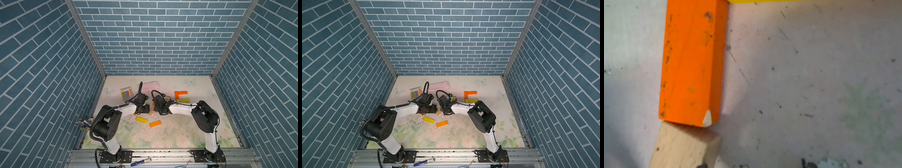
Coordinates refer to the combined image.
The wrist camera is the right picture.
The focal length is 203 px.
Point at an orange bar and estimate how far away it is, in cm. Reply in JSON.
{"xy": [694, 26], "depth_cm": 9.8}
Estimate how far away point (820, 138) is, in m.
0.094
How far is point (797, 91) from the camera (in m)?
0.098
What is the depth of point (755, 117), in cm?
10.3
